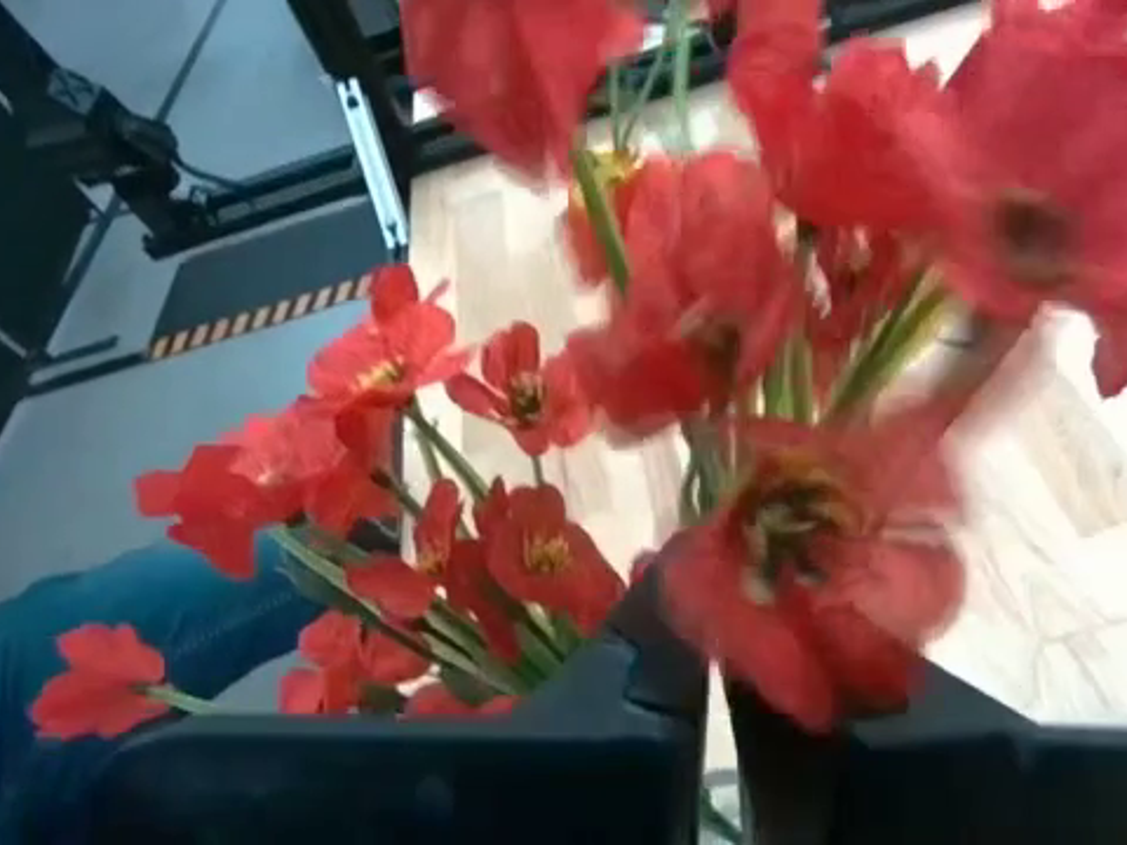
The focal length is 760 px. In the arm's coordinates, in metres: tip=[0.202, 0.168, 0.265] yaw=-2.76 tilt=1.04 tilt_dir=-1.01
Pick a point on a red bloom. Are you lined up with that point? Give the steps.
Red bloom: pixel (510, 57)
Going straight down, the gripper lands at: (721, 554)
Gap right in the image ≈ -0.005 m
Gap up in the image ≈ 0.022 m
Image right, in the arm's axes = (cos(yaw), sin(yaw)) = (cos(-2.76), sin(-2.76)) = (-0.928, -0.372)
Image up, in the arm's axes = (-sin(yaw), cos(yaw)) = (0.372, -0.928)
Move = gap right × image right + gap up × image up = -0.005 × (-0.928, -0.372) + 0.022 × (0.372, -0.928) = (0.013, -0.019) m
New position = tip + move = (0.202, 0.168) + (0.013, -0.019) = (0.215, 0.149) m
Length of the move = √(0.013² + (-0.019)²) = 0.023 m
Lined up (within 0.02 m)? 0.023 ≥ 0.02, so no
